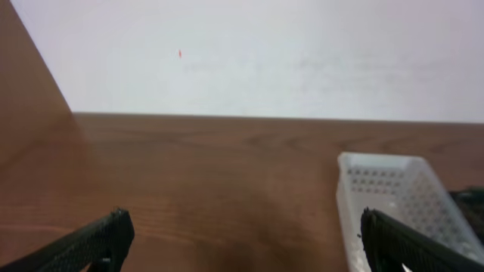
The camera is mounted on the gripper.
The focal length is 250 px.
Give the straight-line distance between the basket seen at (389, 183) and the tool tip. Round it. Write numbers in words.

thirty-nine centimetres

